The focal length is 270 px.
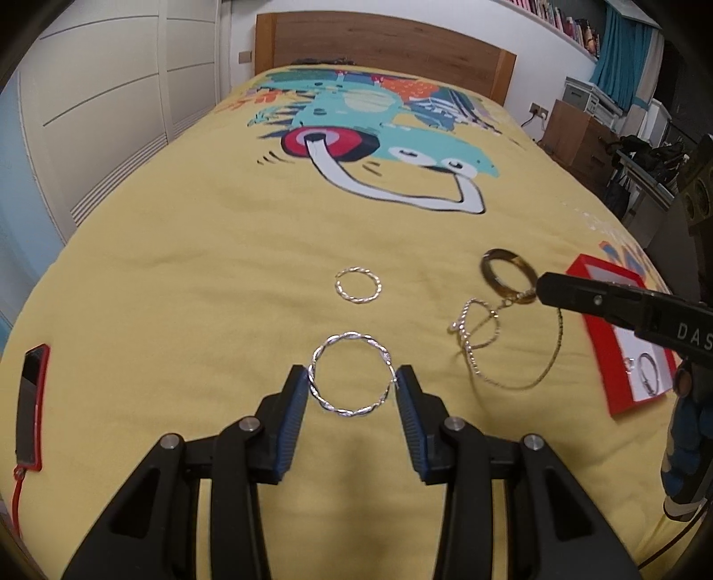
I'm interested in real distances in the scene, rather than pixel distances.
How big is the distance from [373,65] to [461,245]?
152.9 centimetres

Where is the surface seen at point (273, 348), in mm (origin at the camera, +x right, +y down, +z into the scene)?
(-61, 36, 200)

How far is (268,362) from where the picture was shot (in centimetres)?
19.3

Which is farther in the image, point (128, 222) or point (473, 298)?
point (128, 222)

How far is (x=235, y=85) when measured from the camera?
1223mm

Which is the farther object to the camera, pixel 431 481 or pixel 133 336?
pixel 133 336

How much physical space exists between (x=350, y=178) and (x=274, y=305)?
9.17 inches

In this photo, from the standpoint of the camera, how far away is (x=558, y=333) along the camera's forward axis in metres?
0.230

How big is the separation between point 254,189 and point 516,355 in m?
0.368

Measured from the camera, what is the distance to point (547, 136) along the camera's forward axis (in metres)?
1.352

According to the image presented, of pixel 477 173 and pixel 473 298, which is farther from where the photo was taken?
pixel 477 173

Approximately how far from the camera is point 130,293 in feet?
0.719

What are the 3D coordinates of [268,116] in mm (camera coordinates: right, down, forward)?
(-219, -472, 563)

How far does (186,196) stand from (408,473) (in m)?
0.425

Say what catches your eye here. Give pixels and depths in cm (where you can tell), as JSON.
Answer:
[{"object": "red-cased phone", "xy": [31, 406]}, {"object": "wooden headboard", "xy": [383, 45]}, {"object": "yellow bedspread", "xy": [178, 267], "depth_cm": 24.2}, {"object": "dark bangle", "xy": [508, 277]}, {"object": "red jewelry box", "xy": [624, 338]}, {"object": "large twisted silver hoop", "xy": [351, 379]}]

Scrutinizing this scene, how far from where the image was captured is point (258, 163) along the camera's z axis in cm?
38.4

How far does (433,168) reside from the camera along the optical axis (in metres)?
0.405

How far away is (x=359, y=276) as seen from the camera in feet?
0.819
